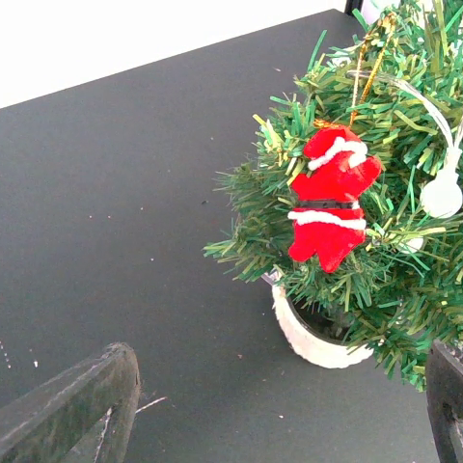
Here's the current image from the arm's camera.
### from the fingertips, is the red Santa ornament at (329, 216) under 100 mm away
Yes.

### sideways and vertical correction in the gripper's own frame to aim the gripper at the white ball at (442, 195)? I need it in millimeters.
Go 58 mm right and 24 mm up.

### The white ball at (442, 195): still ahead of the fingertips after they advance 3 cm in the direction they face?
Yes.

